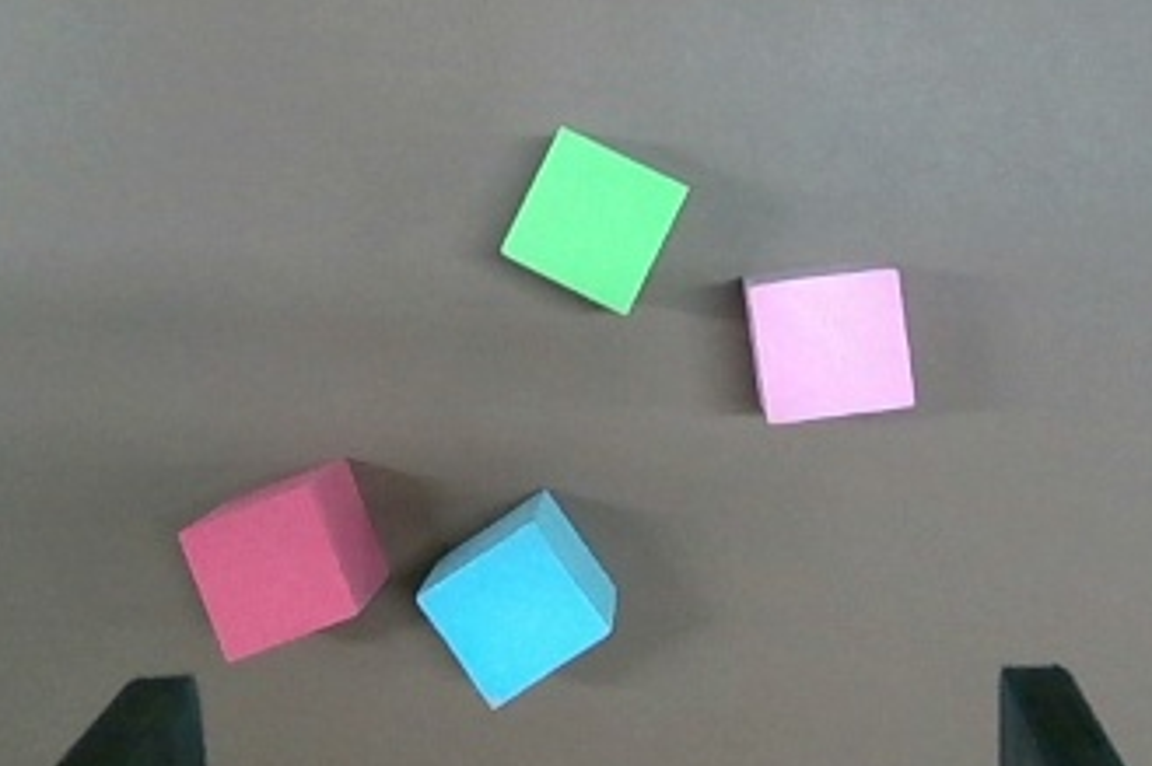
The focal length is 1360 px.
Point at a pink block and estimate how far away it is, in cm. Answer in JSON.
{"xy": [285, 561], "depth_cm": 56.6}
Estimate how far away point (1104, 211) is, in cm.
62.2
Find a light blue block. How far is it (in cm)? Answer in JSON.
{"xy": [519, 596], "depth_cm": 56.5}
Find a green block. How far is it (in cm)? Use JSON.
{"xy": [597, 211], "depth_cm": 56.4}
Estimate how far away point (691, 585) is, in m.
0.626
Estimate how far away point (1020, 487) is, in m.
0.624
